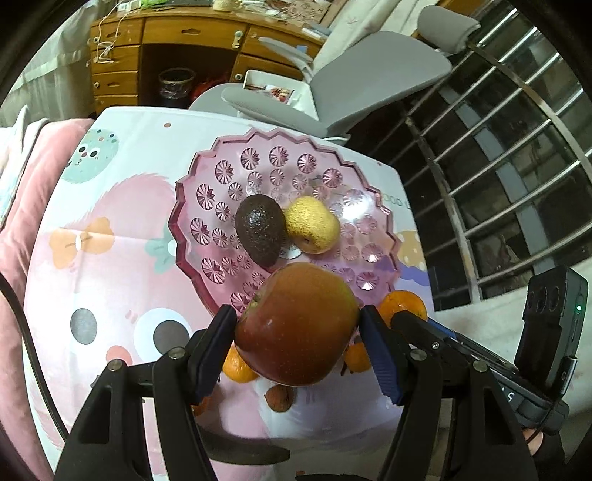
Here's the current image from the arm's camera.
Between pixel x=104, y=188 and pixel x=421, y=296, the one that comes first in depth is pixel x=104, y=188.
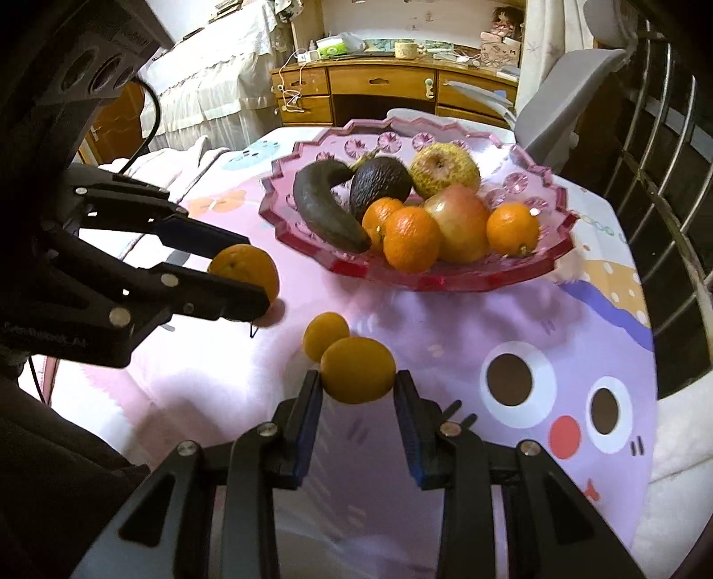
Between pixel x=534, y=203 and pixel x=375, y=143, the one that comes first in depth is pixel x=534, y=203.
